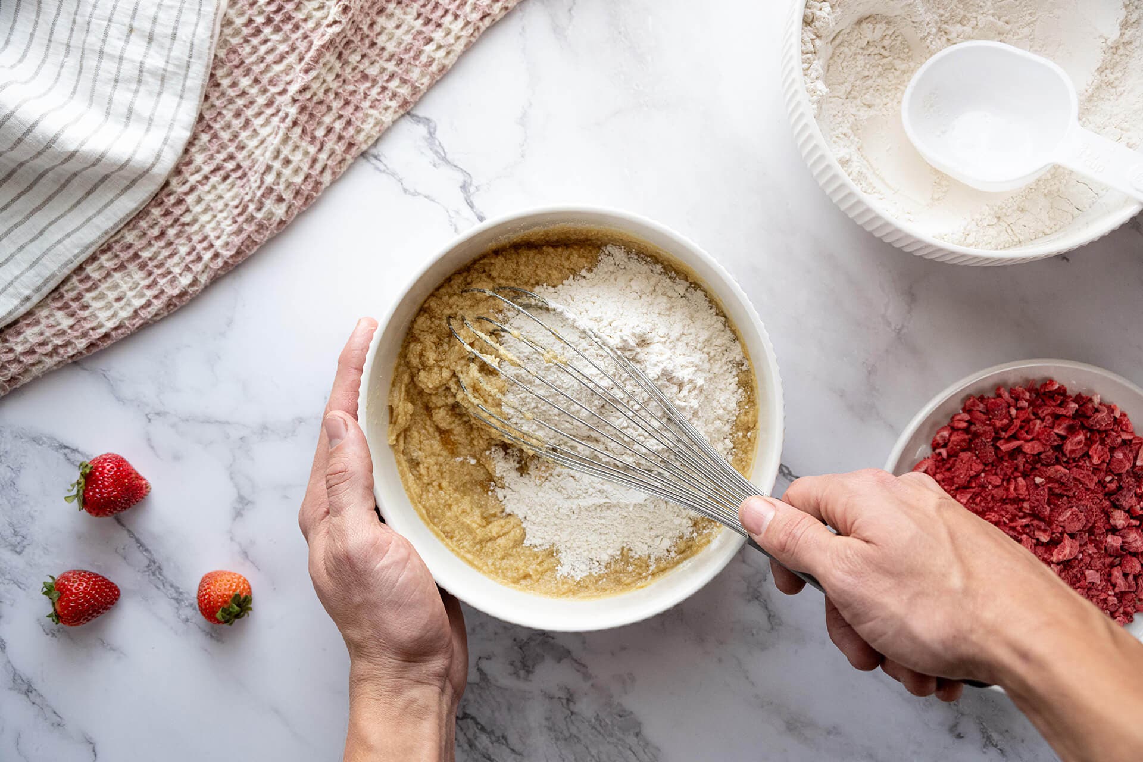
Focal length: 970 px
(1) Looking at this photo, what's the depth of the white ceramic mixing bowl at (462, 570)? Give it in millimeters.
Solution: 470 mm.
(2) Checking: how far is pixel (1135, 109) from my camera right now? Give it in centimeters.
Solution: 48.2 cm.
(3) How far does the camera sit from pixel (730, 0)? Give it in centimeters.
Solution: 51.0 cm.
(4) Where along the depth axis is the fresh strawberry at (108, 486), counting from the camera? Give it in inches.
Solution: 19.5 in.
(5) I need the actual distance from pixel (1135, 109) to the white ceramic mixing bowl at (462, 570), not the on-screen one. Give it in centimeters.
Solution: 40.3 cm.
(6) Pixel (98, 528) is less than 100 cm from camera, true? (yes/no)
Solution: Yes.
